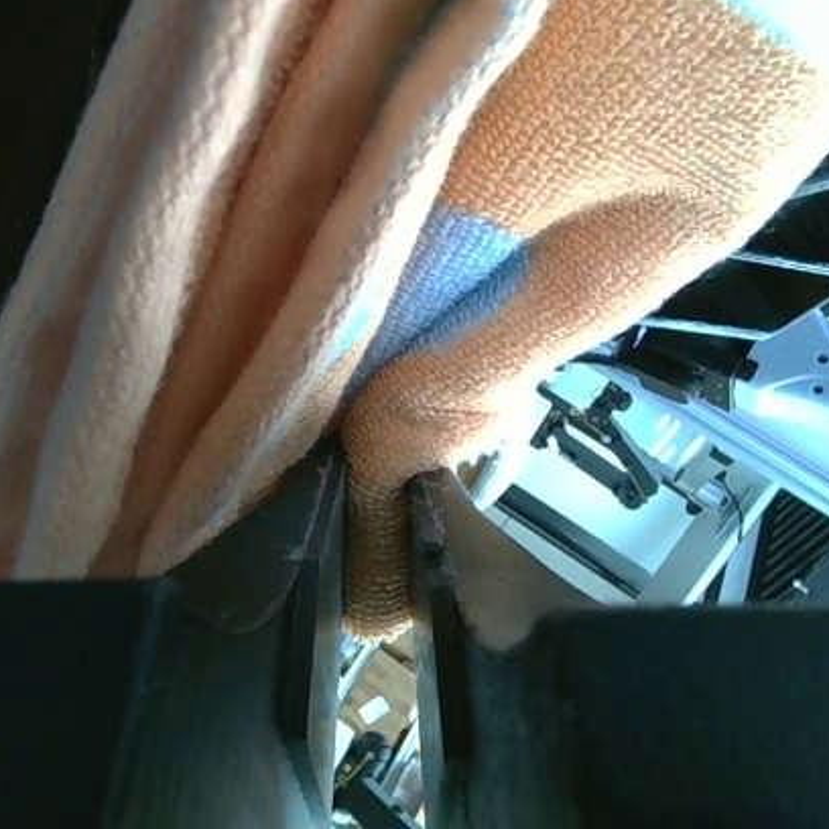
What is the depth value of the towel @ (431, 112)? ~8.9 cm
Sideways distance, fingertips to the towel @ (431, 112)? right by 0.7 cm
